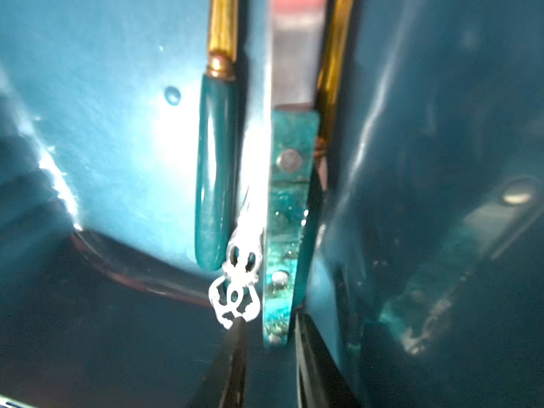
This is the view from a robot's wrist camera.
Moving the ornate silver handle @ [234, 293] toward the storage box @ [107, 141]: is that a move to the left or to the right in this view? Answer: Left.
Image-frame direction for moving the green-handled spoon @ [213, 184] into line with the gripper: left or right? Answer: Right.
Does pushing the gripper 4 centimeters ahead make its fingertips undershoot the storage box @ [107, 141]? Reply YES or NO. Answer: NO.
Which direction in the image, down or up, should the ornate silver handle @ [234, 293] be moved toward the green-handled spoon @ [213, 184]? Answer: Up.
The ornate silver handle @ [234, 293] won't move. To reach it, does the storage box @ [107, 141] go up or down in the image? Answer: Down.
